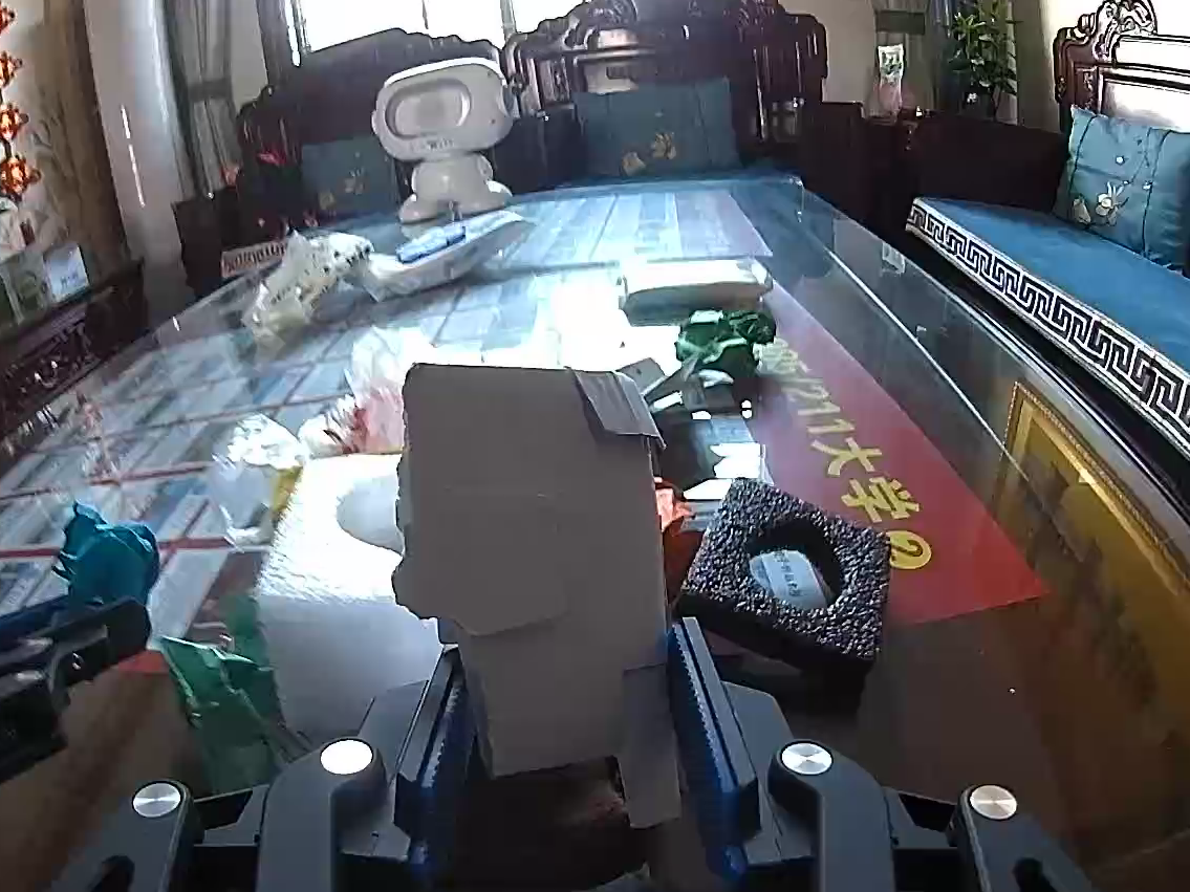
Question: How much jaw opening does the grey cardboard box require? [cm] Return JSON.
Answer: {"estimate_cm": 4.5}

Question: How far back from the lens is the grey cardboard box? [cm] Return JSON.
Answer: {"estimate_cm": 10.7}

